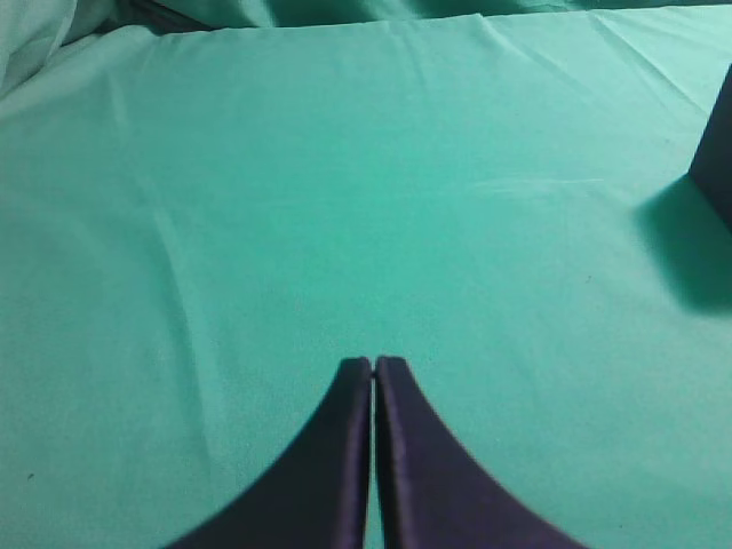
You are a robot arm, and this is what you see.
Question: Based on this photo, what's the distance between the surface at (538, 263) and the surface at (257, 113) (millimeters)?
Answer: My estimate is 269 millimeters.

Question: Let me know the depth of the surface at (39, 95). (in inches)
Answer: I'd say 19.3 inches.

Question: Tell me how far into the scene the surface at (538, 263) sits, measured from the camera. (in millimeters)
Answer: Roughly 331 millimeters.

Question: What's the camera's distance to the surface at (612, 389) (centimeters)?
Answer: 26.9 centimeters.

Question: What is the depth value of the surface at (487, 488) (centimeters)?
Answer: 7.2 centimeters or so.

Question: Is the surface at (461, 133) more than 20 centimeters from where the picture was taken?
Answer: Yes.

